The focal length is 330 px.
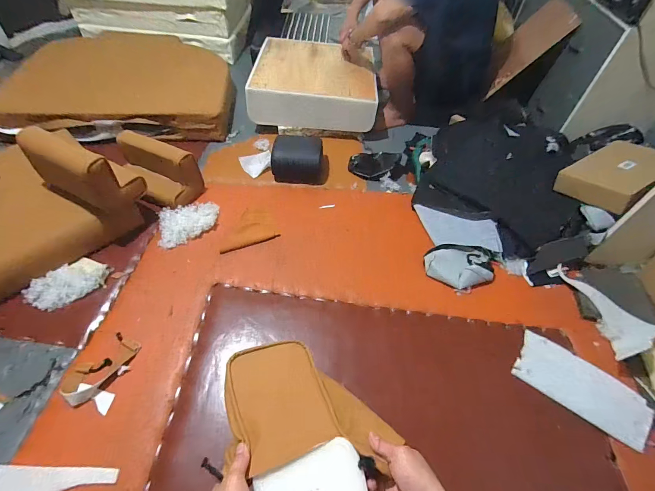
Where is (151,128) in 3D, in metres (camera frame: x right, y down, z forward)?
(-0.735, -0.489, 1.360)

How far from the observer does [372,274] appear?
100.7cm

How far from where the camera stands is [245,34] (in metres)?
2.09

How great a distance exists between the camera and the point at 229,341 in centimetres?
84.1

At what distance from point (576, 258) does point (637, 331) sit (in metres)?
0.26

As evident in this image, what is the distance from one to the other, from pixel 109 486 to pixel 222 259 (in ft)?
1.88

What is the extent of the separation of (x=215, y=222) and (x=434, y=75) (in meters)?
1.10

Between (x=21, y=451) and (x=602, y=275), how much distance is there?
1535mm

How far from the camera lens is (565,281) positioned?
988 millimetres

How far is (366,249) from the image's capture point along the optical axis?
3.477ft

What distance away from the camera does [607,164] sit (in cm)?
102.0

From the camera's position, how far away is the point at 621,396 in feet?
2.52

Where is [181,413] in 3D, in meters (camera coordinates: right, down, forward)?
(-0.332, 0.383, 0.741)

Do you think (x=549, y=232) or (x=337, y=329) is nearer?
(x=337, y=329)

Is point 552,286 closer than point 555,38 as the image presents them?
Yes

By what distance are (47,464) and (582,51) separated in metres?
1.96

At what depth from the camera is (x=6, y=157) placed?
99.6 centimetres

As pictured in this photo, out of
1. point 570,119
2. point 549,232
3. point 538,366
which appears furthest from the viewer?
point 570,119

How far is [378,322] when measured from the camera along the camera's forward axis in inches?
35.30

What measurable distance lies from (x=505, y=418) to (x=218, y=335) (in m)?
0.74

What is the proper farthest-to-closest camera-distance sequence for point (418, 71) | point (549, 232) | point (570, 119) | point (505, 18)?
point (505, 18)
point (418, 71)
point (570, 119)
point (549, 232)

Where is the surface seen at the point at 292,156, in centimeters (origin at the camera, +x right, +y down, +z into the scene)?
(-12.6, -32.4, 118.6)

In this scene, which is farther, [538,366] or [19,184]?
[19,184]
